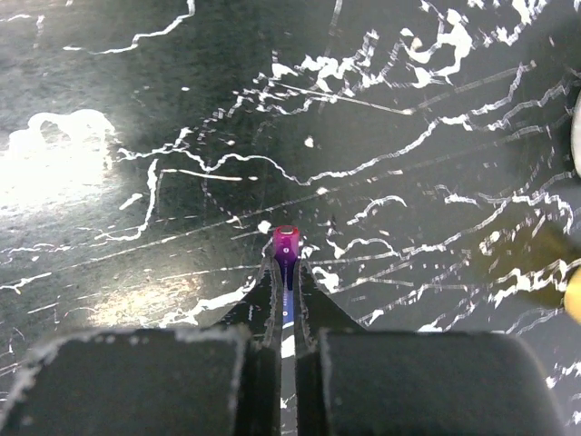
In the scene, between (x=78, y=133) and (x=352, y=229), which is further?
(x=352, y=229)

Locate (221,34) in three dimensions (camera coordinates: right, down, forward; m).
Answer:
(-0.031, -0.080, 0.150)

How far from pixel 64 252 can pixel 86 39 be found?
88mm

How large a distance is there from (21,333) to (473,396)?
0.628 feet

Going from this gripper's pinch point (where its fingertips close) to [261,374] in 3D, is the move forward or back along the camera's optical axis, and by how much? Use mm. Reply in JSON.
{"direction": "back", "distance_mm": 101}

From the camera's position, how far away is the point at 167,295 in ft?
0.582

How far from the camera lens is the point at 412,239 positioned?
22.5 cm

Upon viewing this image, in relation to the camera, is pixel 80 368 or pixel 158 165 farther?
pixel 158 165

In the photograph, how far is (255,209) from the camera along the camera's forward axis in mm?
180

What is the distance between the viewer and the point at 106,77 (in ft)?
0.460

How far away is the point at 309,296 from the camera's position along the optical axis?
0.327 feet

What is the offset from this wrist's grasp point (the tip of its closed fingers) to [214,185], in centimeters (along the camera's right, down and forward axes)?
(-3.6, -3.7, 2.0)

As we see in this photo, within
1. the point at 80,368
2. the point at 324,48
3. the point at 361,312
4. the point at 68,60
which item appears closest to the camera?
the point at 80,368

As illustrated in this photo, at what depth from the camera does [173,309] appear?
18.1 centimetres

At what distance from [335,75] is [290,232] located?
87 millimetres

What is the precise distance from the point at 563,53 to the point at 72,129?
28.1 centimetres

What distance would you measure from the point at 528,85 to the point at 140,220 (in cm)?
24.1

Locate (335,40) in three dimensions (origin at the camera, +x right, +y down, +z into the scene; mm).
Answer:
(20, -87, 169)

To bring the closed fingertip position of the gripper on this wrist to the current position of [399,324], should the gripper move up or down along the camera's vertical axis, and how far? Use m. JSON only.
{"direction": "down", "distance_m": 0.052}

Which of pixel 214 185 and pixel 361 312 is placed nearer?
pixel 214 185

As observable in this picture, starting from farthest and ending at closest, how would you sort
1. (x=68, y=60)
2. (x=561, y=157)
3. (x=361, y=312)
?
(x=561, y=157) → (x=361, y=312) → (x=68, y=60)

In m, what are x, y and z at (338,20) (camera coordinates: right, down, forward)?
(0.021, -0.095, 0.166)

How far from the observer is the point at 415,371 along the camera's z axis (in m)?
0.032

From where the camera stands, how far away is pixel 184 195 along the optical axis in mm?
166

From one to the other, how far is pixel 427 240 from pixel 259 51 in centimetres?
15.3

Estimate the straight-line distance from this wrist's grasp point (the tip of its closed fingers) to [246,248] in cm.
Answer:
4.3

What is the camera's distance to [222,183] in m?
0.170
